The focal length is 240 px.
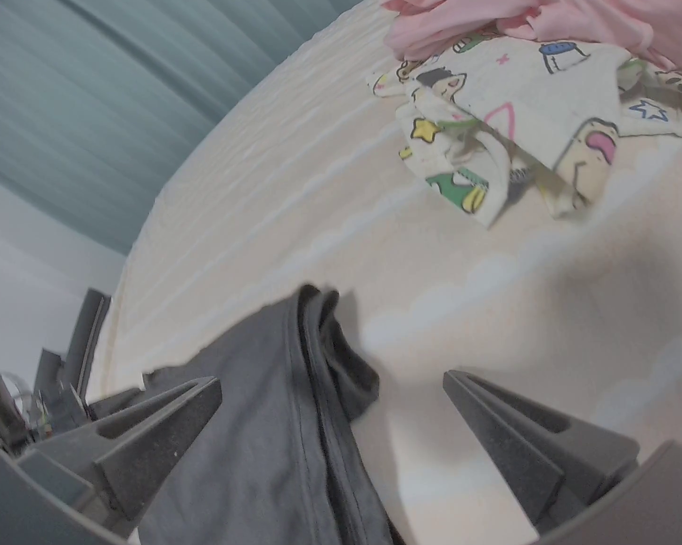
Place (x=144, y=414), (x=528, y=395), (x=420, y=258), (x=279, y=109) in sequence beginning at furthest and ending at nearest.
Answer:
(x=279, y=109) > (x=420, y=258) > (x=528, y=395) > (x=144, y=414)

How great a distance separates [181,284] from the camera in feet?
1.065

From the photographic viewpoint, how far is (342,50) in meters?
0.379

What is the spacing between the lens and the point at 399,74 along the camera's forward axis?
0.194 meters

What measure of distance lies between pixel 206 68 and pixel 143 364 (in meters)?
1.398

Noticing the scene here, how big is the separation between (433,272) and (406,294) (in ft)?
0.060

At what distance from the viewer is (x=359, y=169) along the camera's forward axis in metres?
0.192

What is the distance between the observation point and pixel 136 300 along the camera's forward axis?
1.592 ft

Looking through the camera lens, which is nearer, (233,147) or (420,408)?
(420,408)

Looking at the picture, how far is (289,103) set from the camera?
0.387 metres

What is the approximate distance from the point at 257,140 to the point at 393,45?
30.2 cm

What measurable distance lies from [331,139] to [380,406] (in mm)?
246

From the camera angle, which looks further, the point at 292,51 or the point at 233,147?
the point at 292,51

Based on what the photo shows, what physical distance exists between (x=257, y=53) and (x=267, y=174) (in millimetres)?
1195

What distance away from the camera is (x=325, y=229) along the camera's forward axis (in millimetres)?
185

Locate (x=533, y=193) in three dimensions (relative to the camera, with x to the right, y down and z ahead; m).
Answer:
(0.102, -0.040, 0.106)

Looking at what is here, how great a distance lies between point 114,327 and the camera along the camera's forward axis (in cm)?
53.5

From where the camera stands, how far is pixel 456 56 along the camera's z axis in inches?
4.46

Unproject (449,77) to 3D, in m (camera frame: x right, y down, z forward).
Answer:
(0.066, -0.112, 0.111)

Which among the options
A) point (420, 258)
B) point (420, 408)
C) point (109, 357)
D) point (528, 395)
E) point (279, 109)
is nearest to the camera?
point (528, 395)

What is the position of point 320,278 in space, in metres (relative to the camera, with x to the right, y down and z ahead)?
(-0.014, 0.004, 0.168)

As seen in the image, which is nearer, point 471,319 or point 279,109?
point 471,319

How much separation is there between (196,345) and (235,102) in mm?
1410
